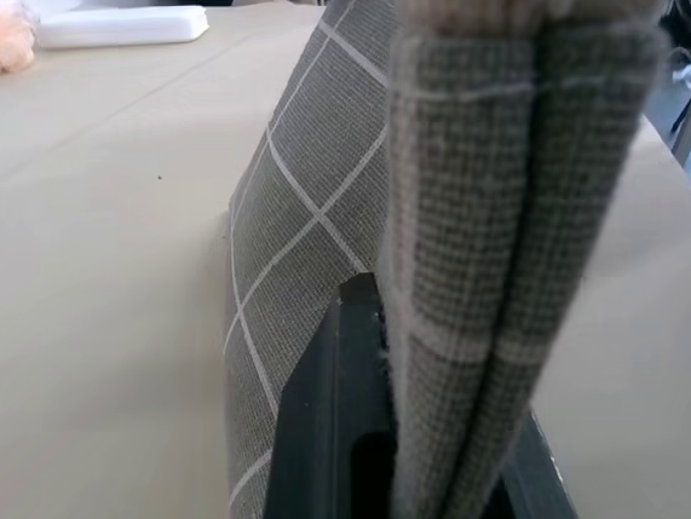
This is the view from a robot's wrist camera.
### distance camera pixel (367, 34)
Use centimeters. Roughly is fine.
Its depth is about 12 centimeters.

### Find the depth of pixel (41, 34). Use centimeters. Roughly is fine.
It's about 55 centimeters away.

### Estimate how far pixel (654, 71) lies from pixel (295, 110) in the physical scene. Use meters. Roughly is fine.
About 0.10 meters.

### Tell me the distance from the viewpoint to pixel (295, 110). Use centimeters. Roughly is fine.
It's about 13 centimeters away.

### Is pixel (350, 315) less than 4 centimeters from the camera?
no

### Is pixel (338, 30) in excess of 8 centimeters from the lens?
yes

